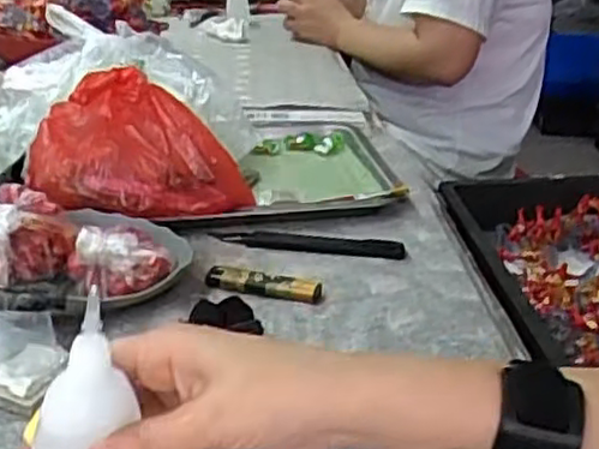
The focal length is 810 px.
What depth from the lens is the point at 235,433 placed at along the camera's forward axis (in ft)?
1.055

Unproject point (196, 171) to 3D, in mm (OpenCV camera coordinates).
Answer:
(-78, -41, 618)

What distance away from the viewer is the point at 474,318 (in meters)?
0.529

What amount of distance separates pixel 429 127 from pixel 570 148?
5.727 feet

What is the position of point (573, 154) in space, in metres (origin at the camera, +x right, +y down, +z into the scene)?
(0.958, -0.246, 2.782)

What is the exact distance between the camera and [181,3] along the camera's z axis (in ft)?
4.740

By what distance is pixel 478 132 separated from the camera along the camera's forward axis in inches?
47.94

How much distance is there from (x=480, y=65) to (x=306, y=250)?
24.60 inches

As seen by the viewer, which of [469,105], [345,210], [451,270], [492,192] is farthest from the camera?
[469,105]

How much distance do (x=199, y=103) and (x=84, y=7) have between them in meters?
0.457

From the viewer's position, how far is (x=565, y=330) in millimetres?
767

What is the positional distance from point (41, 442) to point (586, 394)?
22.8 cm

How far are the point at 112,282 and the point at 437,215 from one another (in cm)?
28.7

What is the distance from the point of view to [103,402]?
0.321m

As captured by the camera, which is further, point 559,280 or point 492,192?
point 492,192

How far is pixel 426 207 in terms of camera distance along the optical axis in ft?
2.272

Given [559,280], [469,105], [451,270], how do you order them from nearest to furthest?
[451,270]
[559,280]
[469,105]

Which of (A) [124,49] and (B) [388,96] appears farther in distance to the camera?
(B) [388,96]

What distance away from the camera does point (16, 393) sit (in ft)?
1.453

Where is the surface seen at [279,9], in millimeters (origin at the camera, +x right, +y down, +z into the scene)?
(-31, -340, 1278)

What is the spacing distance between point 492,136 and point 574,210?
23.7cm

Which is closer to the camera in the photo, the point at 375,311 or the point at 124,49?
the point at 375,311

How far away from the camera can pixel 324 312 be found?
53.8 cm
